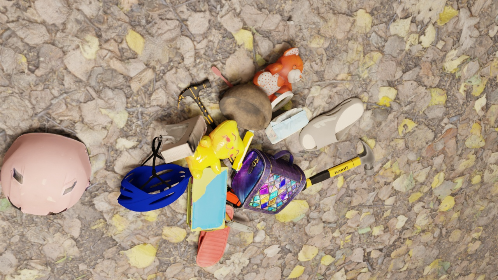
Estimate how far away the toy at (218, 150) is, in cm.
108.6
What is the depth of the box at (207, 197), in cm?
118.0
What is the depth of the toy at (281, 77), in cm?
109.0
